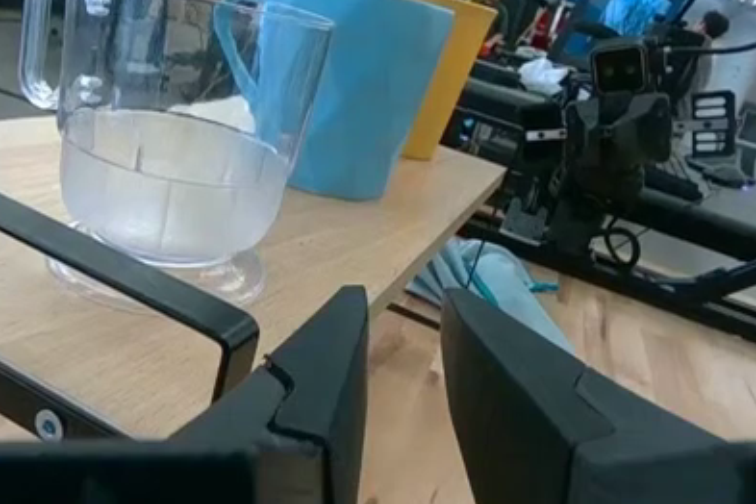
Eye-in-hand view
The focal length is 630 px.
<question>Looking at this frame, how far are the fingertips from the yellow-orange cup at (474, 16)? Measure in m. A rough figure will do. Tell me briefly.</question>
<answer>0.37 m, roughly.</answer>
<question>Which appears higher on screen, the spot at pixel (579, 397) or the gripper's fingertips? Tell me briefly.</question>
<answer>In the photo, the gripper's fingertips appear higher than the spot at pixel (579, 397).</answer>
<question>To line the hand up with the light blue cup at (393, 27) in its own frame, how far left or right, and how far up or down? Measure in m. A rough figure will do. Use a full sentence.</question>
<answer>The gripper should go 0.01 m to the right and 0.03 m up.</answer>
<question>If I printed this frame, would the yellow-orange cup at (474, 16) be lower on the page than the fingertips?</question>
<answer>No.</answer>
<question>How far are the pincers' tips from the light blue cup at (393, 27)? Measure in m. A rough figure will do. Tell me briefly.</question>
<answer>About 0.20 m.</answer>
